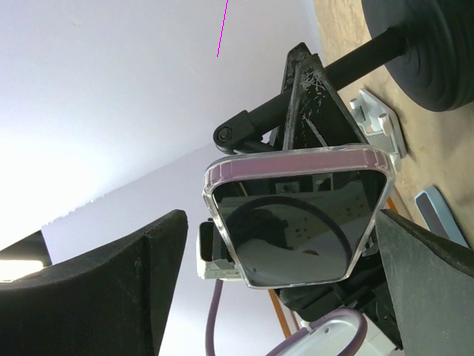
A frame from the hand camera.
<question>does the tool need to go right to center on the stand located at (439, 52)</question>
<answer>yes</answer>
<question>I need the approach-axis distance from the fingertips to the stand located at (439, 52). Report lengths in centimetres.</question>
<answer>8.2 centimeters</answer>
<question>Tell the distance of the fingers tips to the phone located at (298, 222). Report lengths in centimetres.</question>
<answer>0.9 centimeters</answer>
